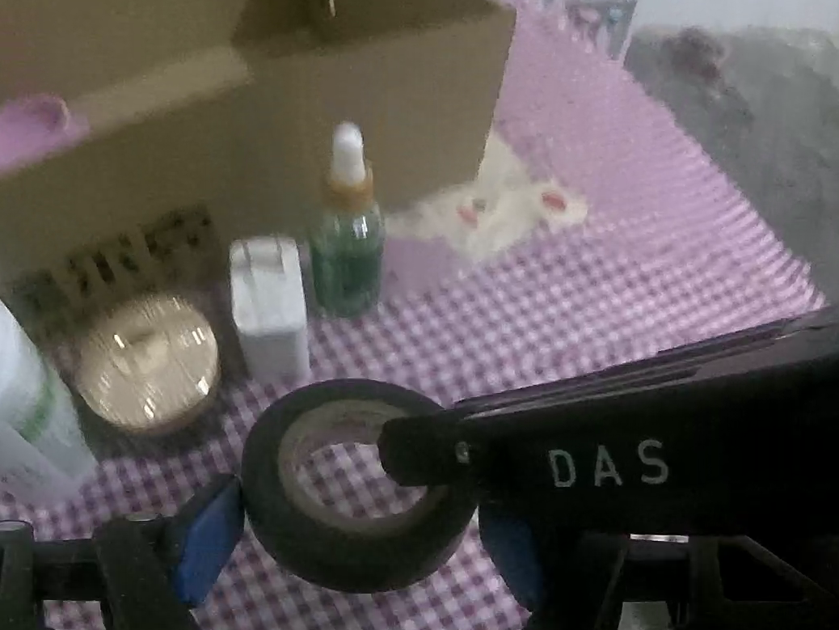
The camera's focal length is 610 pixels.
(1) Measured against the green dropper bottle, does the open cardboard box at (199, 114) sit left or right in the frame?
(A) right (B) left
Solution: B
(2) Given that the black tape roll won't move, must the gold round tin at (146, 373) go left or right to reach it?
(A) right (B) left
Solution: A
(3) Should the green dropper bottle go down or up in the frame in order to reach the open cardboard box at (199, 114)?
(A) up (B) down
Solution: A
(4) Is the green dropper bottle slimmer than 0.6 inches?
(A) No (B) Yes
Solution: A
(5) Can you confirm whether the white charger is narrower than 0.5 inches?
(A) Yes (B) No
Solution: B
